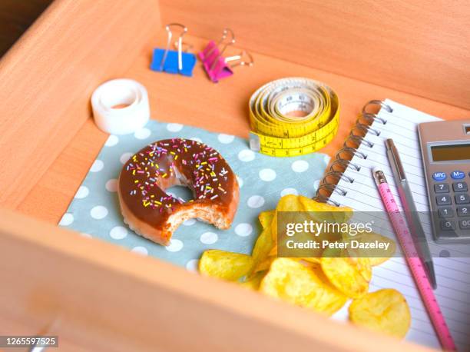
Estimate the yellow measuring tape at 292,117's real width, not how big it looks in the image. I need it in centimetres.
Approximately 7.0 cm.
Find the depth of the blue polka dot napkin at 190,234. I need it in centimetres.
70.6 cm or so.
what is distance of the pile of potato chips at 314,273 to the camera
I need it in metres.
0.658 m from the camera.
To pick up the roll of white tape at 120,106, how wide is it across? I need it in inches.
Around 1.8 in, I'd say.
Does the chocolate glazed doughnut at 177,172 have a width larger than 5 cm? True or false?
true
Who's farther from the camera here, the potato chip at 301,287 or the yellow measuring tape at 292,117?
The yellow measuring tape is the more distant one.
